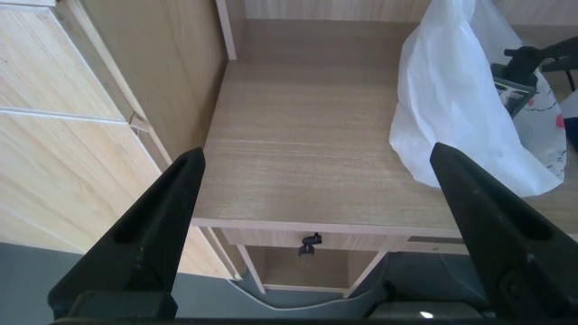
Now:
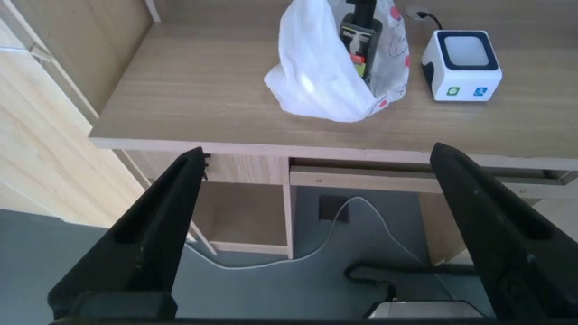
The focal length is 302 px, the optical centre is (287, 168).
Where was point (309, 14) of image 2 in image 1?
[461, 71]
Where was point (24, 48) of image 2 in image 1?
[124, 120]
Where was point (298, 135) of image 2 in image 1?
[441, 214]
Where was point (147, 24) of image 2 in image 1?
[222, 62]
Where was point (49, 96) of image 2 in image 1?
[133, 163]
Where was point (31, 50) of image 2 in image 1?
[130, 121]
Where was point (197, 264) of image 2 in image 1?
[244, 304]
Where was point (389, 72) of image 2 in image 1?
[531, 130]
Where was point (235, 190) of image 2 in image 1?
hidden
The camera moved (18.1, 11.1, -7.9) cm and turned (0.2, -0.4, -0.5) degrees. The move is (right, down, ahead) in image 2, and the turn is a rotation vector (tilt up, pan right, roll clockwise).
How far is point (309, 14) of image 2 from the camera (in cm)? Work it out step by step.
In image 1: (461, 71)
Lens distortion: small
Corrected for the turn = (461, 71) rotated by (-0.2, 0.4, 0.5) degrees = (464, 73)
Shift in x = 464 − 309 = 155 px
Pixels from centre = 464 − 287 = 177 px
Depth = (focal length × move right − pixels from centre × move ahead) ÷ shift = (302 × 18.1 − 177 × (-7.9)) ÷ 155 = (5466.2 − (-1398.3)) ÷ 155 = 6864.5 ÷ 155 = 44.3 cm
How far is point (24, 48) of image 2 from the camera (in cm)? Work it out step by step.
In image 1: (124, 120)
Lens distortion: small
Corrected for the turn = (124, 120) rotated by (-0.2, 0.4, 0.5) degrees = (127, 120)
Shift in x = 127 − 24 = 103 px
Pixels from centre = 127 − 287 = -160 px
Depth = (focal length × move right − pixels from centre × move ahead) ÷ shift = (302 × 18.1 − (-160) × (-7.9)) ÷ 103 = (5466.2 − 1264) ÷ 103 = 4202.2 ÷ 103 = 40.8 cm
